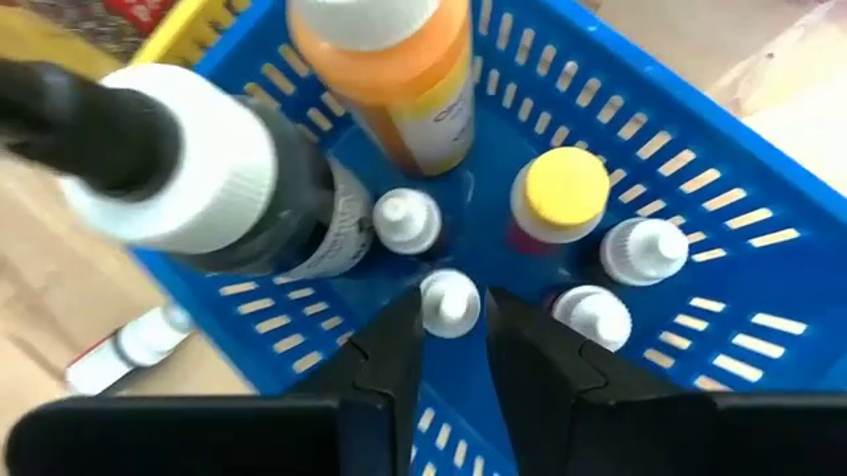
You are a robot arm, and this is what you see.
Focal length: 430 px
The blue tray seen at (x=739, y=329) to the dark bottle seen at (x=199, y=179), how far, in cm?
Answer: That's roughly 12.5 centimeters.
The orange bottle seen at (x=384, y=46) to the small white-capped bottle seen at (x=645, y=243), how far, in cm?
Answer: That's roughly 7.3 centimeters.
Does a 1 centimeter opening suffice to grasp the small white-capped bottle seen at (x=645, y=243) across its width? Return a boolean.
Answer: False
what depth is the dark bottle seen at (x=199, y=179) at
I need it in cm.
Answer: Somewhere near 5.9 centimeters.
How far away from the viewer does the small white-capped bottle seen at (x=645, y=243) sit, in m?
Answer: That's 0.099 meters.
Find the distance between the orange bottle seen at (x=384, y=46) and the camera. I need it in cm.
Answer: About 7.1 centimeters.
